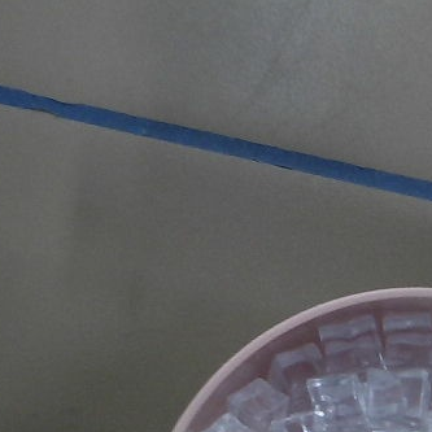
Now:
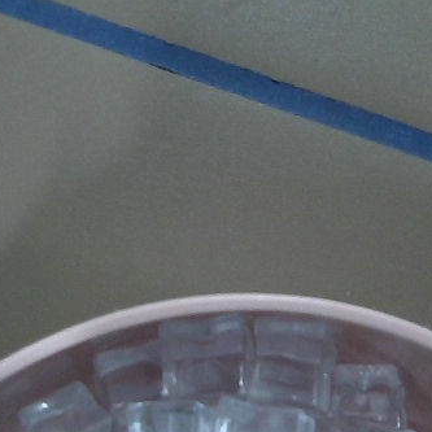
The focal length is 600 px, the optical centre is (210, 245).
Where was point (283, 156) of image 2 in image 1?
[372, 217]
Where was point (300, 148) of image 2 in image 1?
[383, 211]
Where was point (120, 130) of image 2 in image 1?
[258, 211]
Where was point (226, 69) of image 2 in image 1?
[326, 163]
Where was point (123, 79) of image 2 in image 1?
[258, 177]
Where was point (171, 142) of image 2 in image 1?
[294, 215]
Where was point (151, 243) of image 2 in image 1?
[287, 286]
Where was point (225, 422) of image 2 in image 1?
[372, 385]
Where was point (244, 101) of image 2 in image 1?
[341, 183]
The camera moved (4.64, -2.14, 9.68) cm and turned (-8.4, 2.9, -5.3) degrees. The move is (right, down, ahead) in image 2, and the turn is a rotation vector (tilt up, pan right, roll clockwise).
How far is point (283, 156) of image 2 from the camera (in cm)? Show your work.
Match in image 1: (372, 217)
Lens distortion: small
With the camera's turn undone = (372, 217) rotated by (8.4, -2.9, 5.3) degrees = (348, 143)
Disparity in x = 348 - 283 = 65 px
Pixels from centre = 348 - 210 = 138 px
Depth = (focal length * move right - pixels from centre * move ahead) / disparity = (600 * 4.64 - 138 * 9.68) / 65 = (2784 - 1335.84) / 65 = 1448.16 / 65 = 22.3 cm
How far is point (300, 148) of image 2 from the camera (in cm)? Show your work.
Match in image 1: (383, 211)
Lens distortion: small
With the camera's turn undone = (383, 211) rotated by (8.4, -2.9, 5.3) degrees = (360, 138)
Disparity in x = 360 - 300 = 60 px
Pixels from centre = 360 - 210 = 150 px
Depth = (focal length * move right - pixels from centre * move ahead) / disparity = (600 * 4.64 - 150 * 9.68) / 60 = (2784 - 1452) / 60 = 1332 / 60 = 22.2 cm
